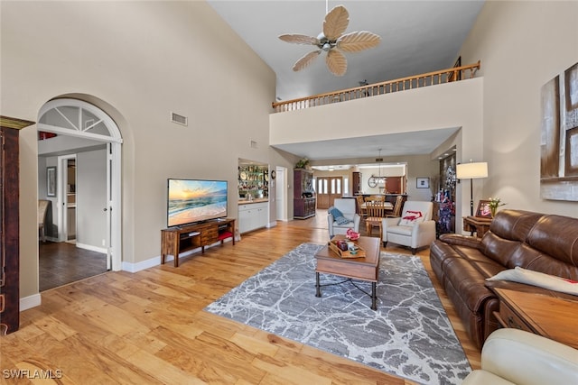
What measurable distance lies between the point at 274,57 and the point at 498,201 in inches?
242

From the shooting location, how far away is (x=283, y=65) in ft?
21.6

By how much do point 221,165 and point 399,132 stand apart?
4124 mm

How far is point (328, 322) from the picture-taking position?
202 cm

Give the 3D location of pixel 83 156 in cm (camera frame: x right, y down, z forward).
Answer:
(-404, -71, 425)

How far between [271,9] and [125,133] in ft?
12.7

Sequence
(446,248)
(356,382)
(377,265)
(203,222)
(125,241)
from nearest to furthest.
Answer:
(356,382) → (377,265) → (446,248) → (125,241) → (203,222)

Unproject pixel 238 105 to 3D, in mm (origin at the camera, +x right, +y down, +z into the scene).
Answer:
(-1231, -2129, 5305)

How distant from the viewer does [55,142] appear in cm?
440

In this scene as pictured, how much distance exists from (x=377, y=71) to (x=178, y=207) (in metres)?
7.06

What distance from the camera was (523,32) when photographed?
2875 mm

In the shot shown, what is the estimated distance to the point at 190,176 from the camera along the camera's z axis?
160 inches

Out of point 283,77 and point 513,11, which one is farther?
point 283,77

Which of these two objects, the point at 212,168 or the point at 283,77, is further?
the point at 283,77

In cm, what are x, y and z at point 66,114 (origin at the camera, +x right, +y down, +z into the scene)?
(-284, -100, 275)

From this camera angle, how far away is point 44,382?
1395mm

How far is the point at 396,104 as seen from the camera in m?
4.97

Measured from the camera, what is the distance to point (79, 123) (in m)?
2.78

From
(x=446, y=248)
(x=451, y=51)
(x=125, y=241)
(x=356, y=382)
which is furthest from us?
(x=451, y=51)

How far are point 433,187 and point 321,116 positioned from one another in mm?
5287

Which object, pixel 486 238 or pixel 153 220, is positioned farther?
pixel 153 220

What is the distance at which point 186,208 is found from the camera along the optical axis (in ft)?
12.4

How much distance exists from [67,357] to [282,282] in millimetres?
1981
